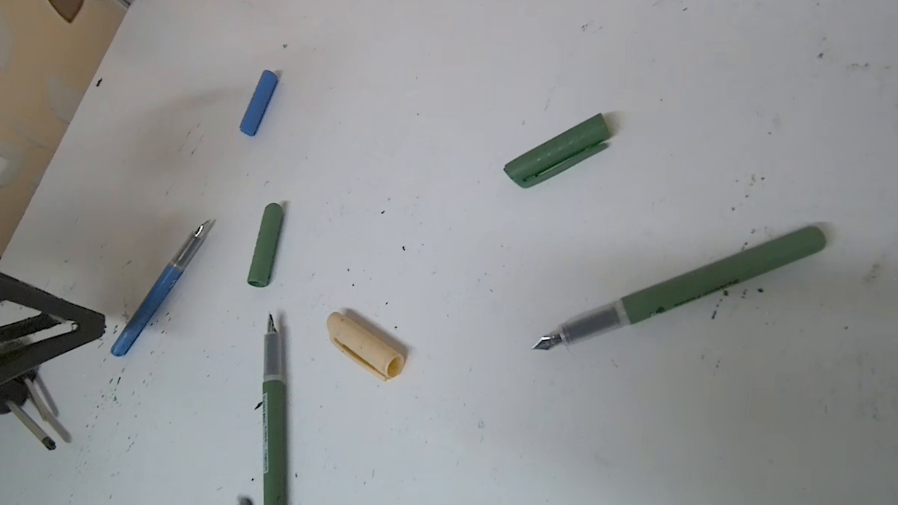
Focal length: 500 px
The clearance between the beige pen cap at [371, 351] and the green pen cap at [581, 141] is 4.2 inches.
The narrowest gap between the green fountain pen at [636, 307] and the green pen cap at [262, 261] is 8.0 inches.
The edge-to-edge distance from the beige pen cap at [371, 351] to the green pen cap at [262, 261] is 3.0 inches.
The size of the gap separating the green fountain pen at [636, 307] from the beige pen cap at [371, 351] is 3.0 inches.
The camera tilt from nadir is 38 degrees.
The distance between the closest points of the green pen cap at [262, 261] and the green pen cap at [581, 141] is 7.0 inches.
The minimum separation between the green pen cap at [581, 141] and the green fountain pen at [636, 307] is 3.1 inches.
